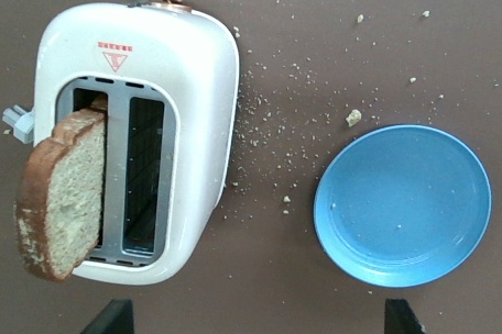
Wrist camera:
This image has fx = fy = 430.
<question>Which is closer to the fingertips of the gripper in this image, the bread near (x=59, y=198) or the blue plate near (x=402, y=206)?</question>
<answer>bread</answer>
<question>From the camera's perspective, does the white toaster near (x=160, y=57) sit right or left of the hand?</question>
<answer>left</answer>
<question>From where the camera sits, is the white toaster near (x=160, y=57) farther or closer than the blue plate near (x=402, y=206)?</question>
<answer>closer</answer>
